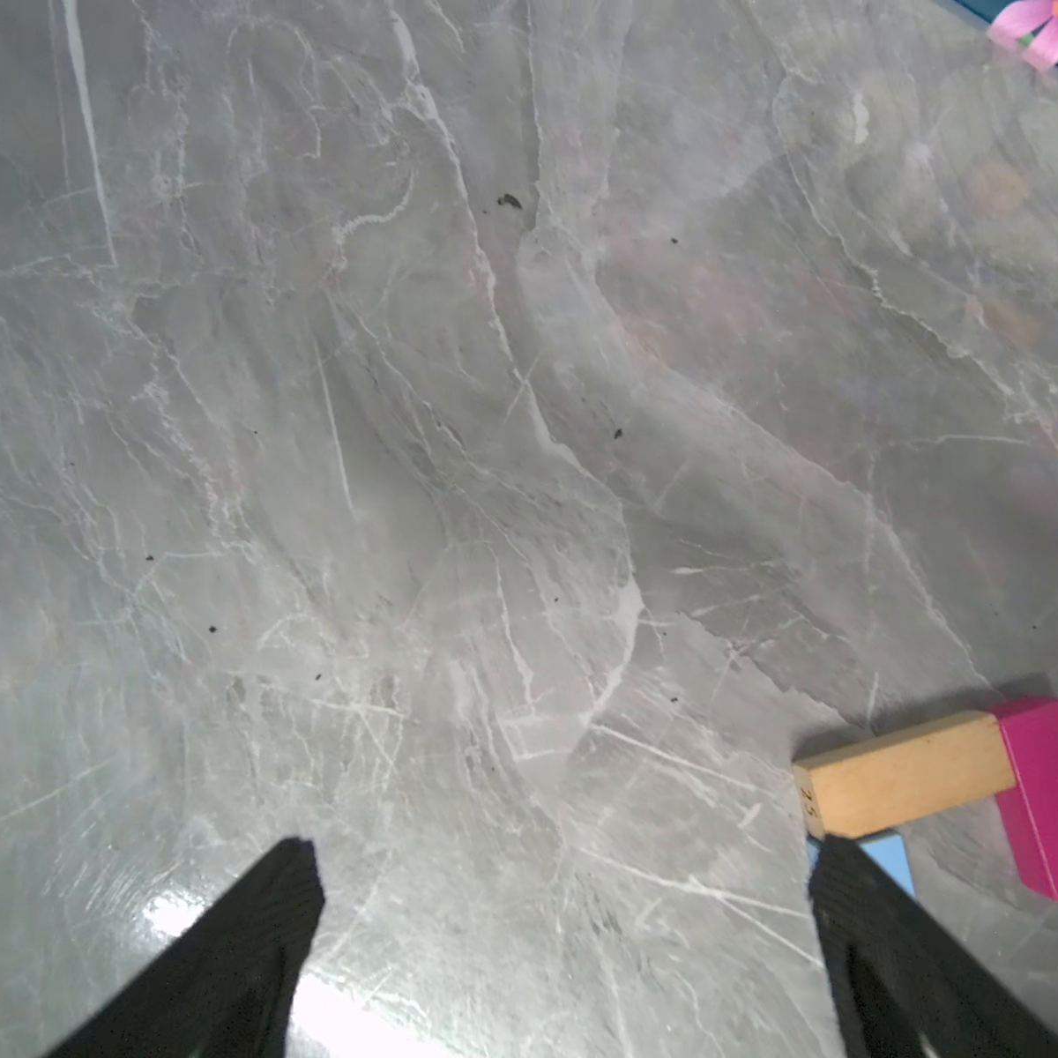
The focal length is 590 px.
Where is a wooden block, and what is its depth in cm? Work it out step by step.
Pixel: (900, 777)
Endpoints: (803, 806), (1003, 747)
Size in pixels = sqrt((1003 - 803)**2 + (806 - 747)**2) = 209 px
Physical size ~ 7.7 cm
Depth = focal length * physical size / size in pixels = 590 * 7.7 / 209 = 21.7 cm
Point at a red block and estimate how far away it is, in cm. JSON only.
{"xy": [1054, 817], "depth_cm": 21.3}
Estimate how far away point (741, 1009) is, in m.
0.21
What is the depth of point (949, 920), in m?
0.22
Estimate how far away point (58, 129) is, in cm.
23.3
